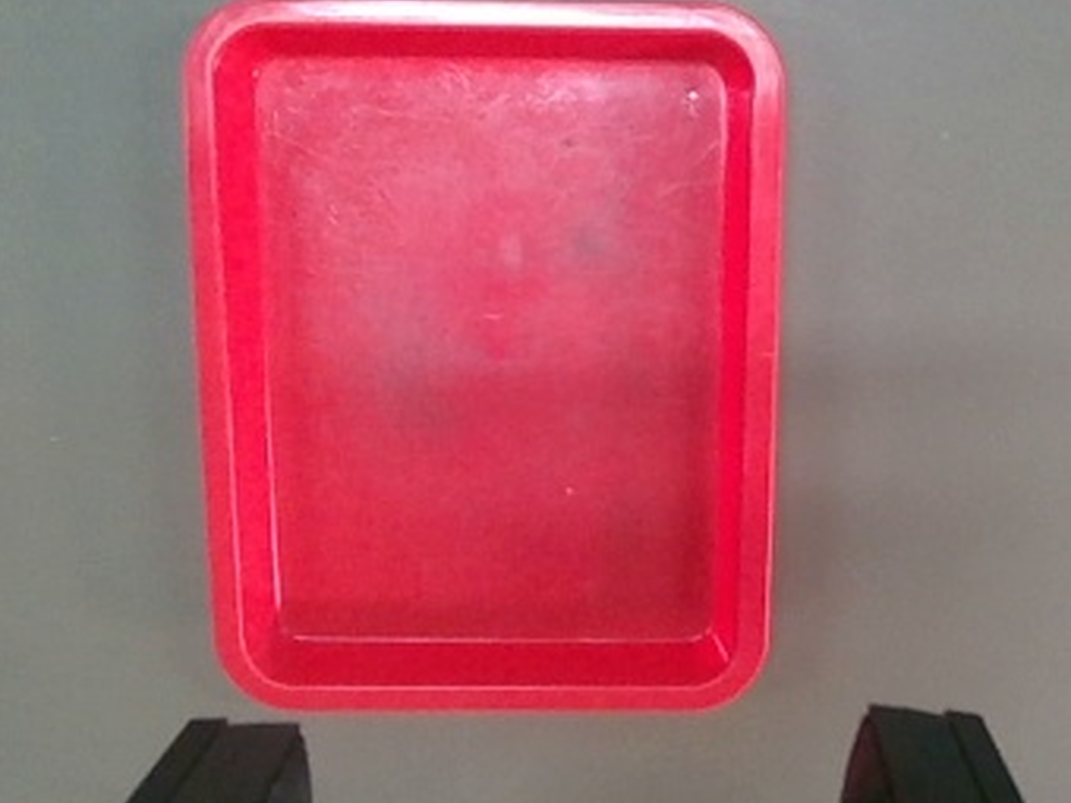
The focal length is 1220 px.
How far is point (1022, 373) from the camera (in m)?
0.595
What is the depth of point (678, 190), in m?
0.573
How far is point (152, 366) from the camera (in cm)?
58.3
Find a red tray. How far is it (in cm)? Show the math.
Pixel: (489, 222)
Edges: (485, 4), (485, 706)
Size in the image = 706 − 4 = 702 px
Physical size ≈ 32.8 cm
Distance from the camera = focal length × physical size ÷ size in the image = 1220 × 32.8 ÷ 702 = 57.0 cm
